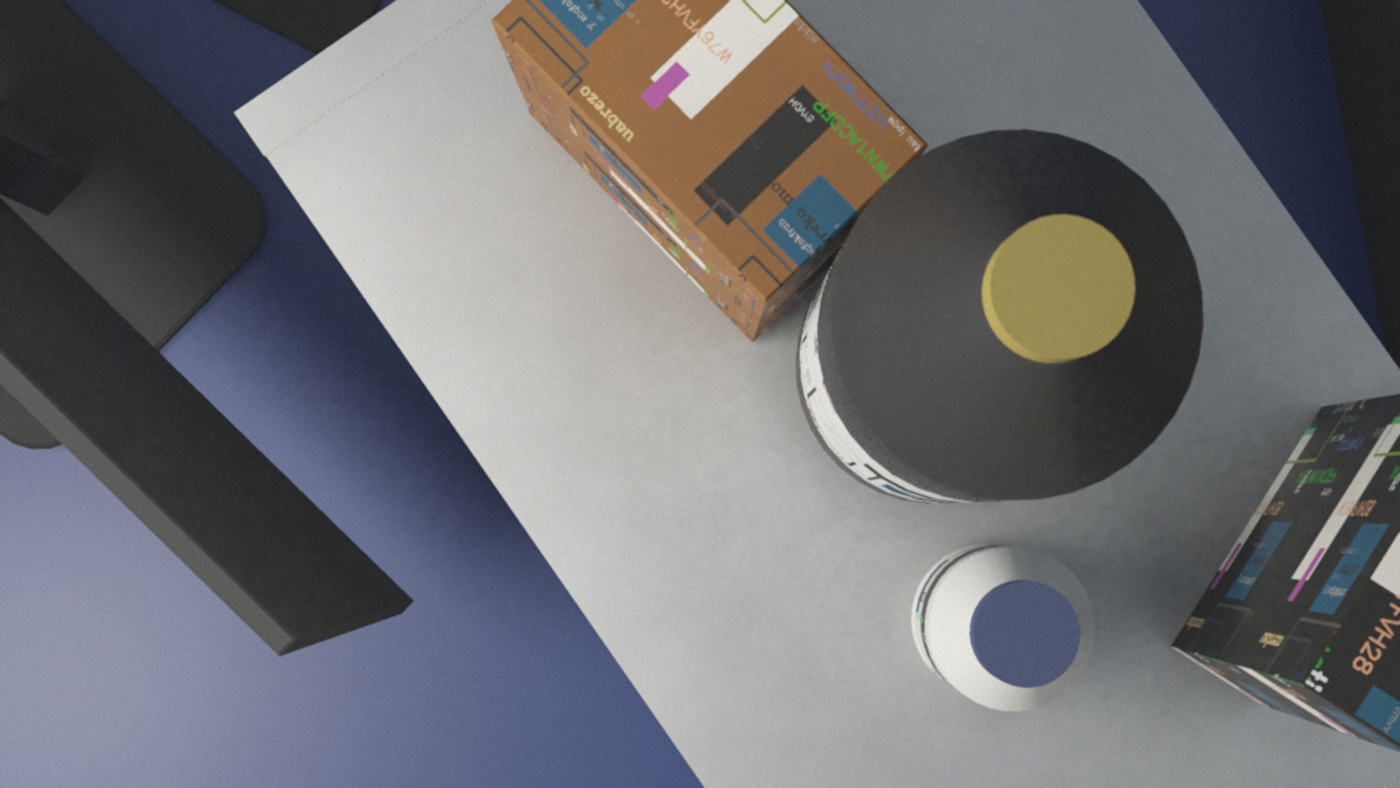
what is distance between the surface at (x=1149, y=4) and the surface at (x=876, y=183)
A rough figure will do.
Taking depth into account, the surface at (x=1149, y=4) and the surface at (x=876, y=183) are 0.6 m apart.
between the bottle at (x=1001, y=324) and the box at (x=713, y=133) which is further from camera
Of the bottle at (x=1001, y=324) and the box at (x=713, y=133), the one sitting further away is the box.
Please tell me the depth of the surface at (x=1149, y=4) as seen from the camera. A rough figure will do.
The distance between the lens and the surface at (x=1149, y=4) is 1.3 m.
